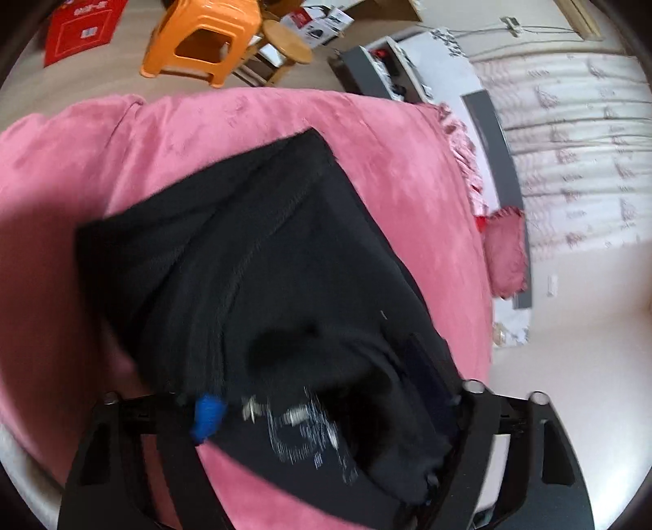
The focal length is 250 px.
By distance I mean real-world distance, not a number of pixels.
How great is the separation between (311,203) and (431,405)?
0.139 meters

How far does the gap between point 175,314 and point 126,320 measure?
0.026 metres

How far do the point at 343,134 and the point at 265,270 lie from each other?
0.699 feet

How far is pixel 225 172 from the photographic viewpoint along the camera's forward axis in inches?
5.20

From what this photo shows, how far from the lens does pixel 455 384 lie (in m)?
0.075

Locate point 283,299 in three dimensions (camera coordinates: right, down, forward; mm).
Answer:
(-24, 16, 141)

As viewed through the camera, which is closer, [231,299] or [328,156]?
[231,299]

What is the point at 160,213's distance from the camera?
10.0 cm

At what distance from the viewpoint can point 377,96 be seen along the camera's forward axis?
47.93 inches

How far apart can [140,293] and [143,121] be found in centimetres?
10.1

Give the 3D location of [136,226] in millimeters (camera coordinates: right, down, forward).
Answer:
(-88, -21, 91)

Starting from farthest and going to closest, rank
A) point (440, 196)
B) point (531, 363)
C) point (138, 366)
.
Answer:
point (531, 363) → point (440, 196) → point (138, 366)

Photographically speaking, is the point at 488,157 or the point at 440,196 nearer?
the point at 440,196

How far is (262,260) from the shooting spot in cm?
13.7

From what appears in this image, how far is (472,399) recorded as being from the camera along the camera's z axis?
66 millimetres

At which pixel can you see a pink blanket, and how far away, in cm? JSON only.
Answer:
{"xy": [387, 135], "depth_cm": 37.1}

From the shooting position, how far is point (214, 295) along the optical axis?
0.109m

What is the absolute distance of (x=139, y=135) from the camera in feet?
0.318
